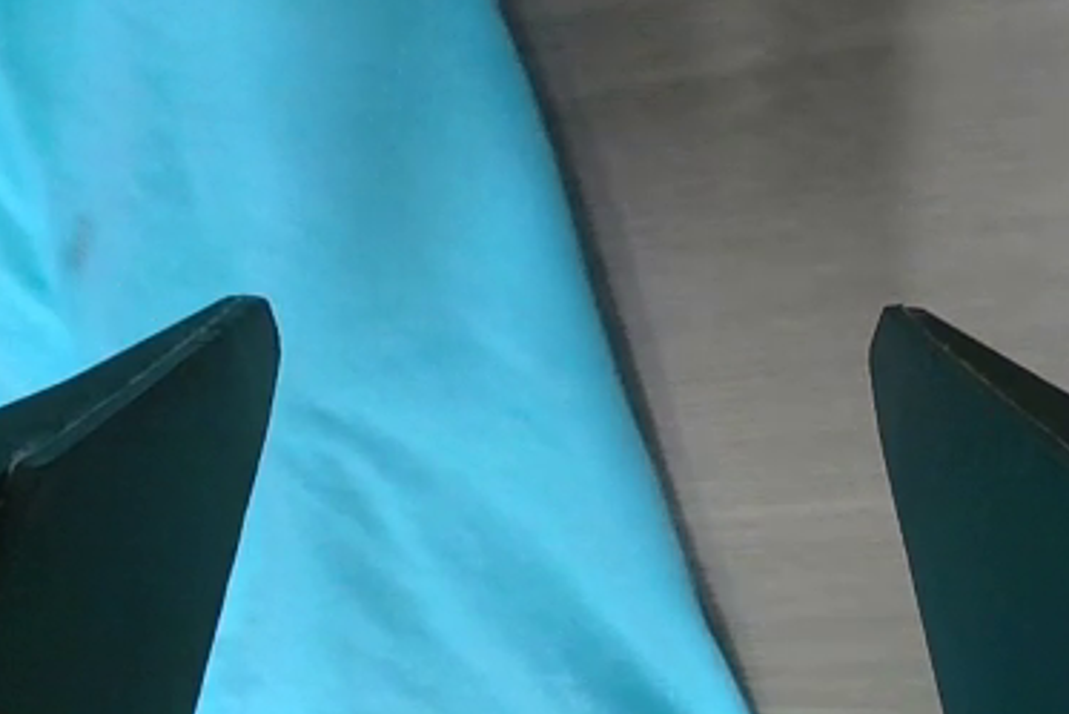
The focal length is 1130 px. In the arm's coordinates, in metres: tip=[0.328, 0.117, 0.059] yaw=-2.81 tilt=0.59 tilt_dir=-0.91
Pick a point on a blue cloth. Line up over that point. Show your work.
Blue cloth: pixel (81, 1)
Spot straight below the gripper: (627, 222)
Error right in the picture ≈ -0.098 m
Error up in the picture ≈ 0.035 m
Picture right, in the arm's axes = (cos(yaw), sin(yaw)) = (cos(-2.81), sin(-2.81)) = (-0.946, -0.326)
Picture up, in the arm's axes = (-sin(yaw), cos(yaw)) = (0.326, -0.946)
Move = error right × picture right + error up × picture up = -0.098 × (-0.946, -0.326) + 0.035 × (0.326, -0.946) = (0.104, -0.001) m
Target = tip + move = (0.328, 0.117) + (0.104, -0.001) = (0.432, 0.116) m
Distance to move = √(0.104² + (-0.001)²) = 0.104 m
Lined up to begin with (within 0.02 m)? 0.104 ≥ 0.02, so no
